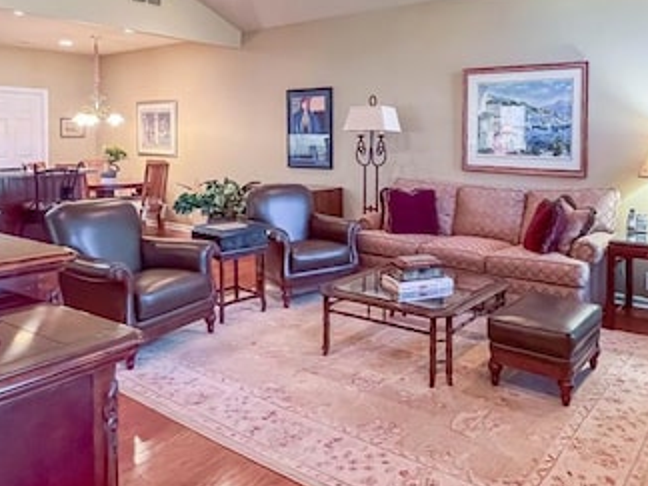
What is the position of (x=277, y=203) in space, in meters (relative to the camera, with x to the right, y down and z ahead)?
(-0.38, -0.37, 5.05)

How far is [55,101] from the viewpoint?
900 centimetres

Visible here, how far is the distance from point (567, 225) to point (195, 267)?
2709 millimetres

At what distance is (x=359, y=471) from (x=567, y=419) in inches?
42.5

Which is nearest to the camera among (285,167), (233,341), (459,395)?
(459,395)

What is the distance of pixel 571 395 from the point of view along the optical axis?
3.04 metres

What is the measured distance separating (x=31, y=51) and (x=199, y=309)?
6.56 meters

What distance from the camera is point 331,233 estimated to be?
5.09m

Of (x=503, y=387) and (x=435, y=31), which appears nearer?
(x=503, y=387)

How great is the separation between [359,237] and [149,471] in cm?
280

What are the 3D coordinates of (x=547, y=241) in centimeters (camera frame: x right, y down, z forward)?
(172, -2, 426)

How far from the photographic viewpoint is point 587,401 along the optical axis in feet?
9.94

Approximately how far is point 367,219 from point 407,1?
7.34 feet

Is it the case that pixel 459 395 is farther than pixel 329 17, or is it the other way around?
pixel 329 17

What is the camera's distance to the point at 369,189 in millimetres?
6327

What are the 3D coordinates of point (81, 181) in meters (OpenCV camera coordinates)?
(-2.40, -0.68, 6.12)

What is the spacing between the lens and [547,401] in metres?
3.05

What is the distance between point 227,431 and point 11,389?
1.84m

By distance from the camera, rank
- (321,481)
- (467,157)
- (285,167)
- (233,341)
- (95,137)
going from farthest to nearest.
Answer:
(95,137) → (285,167) → (467,157) → (233,341) → (321,481)

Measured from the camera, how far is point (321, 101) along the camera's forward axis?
6.47m

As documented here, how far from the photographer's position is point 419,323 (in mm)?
4293

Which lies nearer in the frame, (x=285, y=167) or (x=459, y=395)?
(x=459, y=395)

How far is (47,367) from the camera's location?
1264mm
